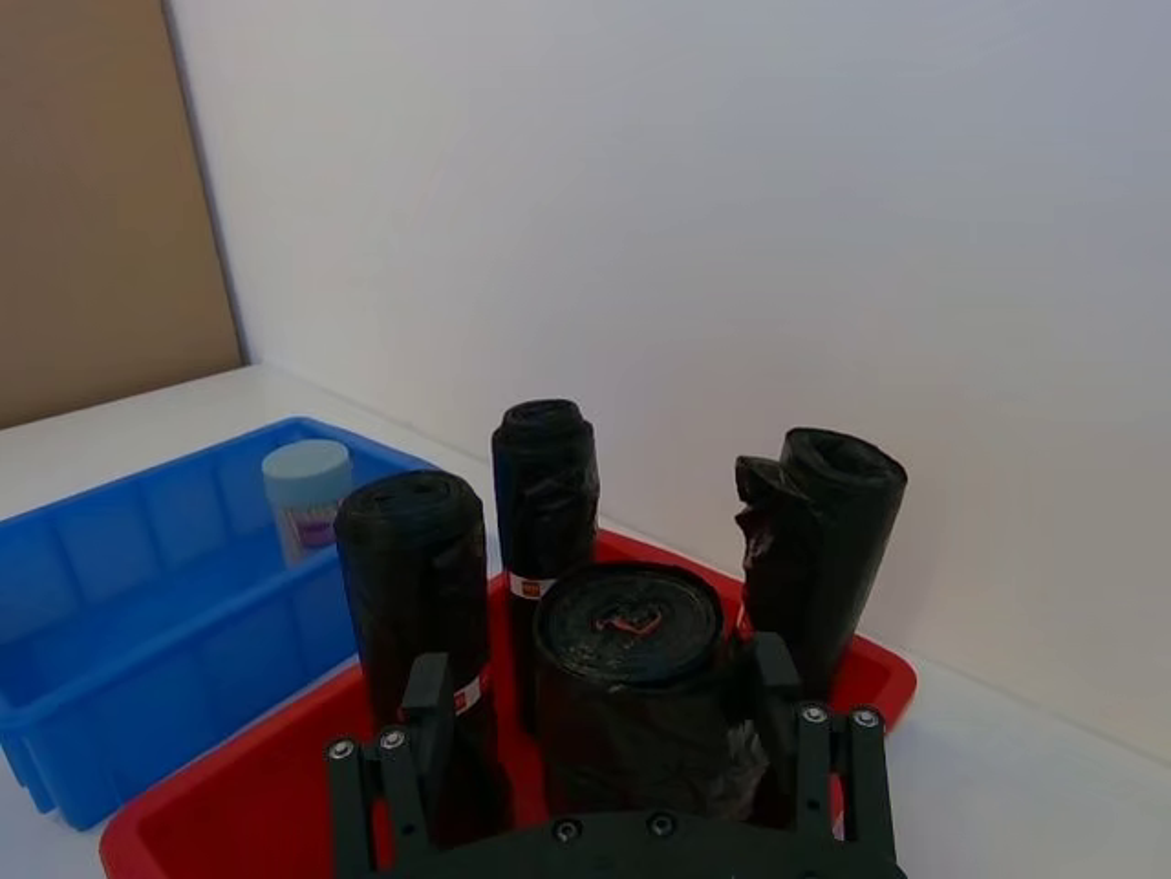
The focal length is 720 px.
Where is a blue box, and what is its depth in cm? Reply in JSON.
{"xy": [128, 625], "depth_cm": 42.2}
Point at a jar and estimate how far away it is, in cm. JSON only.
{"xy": [306, 497], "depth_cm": 41.1}
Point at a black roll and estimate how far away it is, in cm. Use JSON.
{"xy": [632, 680], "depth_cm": 15.6}
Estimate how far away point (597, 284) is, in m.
0.463
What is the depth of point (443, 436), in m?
0.637
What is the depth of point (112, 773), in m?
0.304
